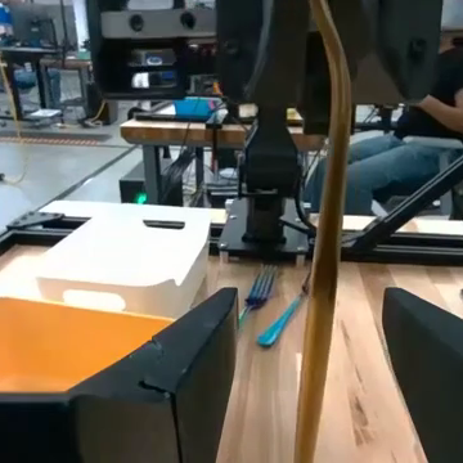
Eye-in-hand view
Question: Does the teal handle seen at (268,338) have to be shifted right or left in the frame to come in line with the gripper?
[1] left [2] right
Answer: 2

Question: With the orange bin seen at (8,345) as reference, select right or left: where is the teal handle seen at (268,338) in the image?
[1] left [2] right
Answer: 2

